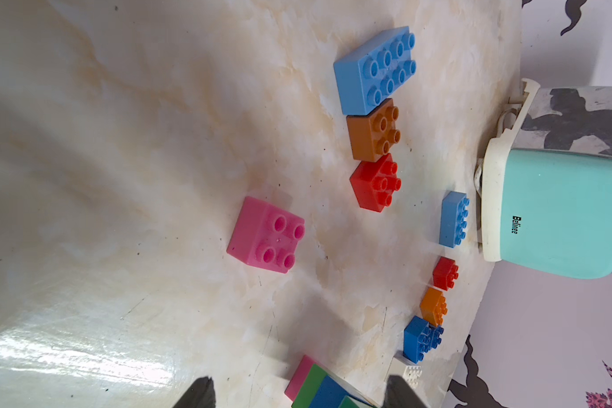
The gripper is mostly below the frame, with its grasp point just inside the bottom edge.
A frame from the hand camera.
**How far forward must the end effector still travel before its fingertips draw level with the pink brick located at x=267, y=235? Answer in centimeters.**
7.1 centimeters.

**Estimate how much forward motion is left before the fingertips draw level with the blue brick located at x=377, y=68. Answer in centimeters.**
13.6 centimeters.

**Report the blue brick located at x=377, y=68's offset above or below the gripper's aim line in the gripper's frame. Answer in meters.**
Up 0.087 meters.

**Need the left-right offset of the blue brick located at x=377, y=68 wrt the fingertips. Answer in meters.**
Right 0.049 meters.

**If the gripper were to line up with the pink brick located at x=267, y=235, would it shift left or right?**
Left.

